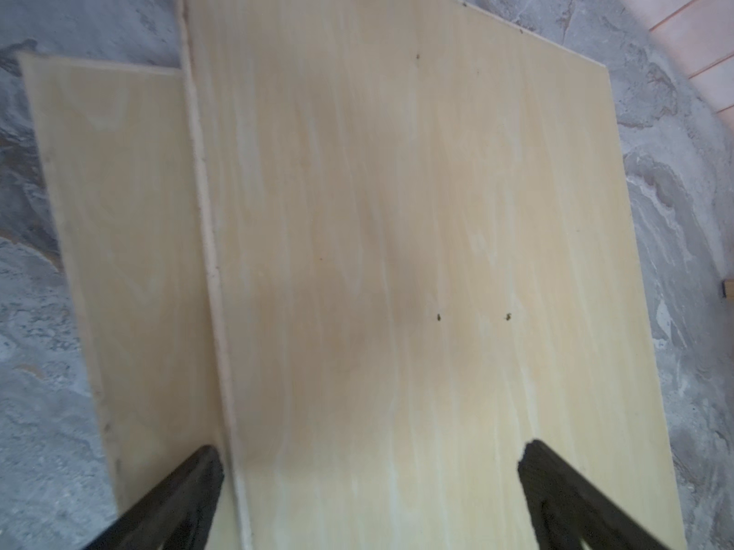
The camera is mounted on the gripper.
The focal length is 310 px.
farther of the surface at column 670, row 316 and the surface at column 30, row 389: The surface at column 670, row 316
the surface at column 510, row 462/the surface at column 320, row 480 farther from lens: The surface at column 510, row 462
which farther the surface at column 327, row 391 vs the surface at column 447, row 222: The surface at column 447, row 222
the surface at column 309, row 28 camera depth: 129 mm
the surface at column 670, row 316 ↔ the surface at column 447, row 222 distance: 275 mm
